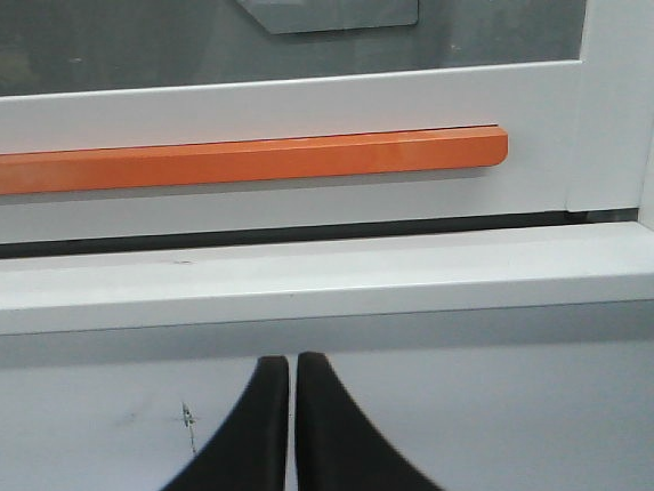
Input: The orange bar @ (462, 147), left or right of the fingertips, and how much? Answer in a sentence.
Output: The left-right offset of the orange bar @ (462, 147) with respect to the end effector is 11.6 cm right.
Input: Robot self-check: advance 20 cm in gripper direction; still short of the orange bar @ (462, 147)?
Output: yes
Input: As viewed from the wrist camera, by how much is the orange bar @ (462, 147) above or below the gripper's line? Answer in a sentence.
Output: To bring the jaws onto the orange bar @ (462, 147) vertically in the wrist view, the gripper should travel 0.3 cm up.
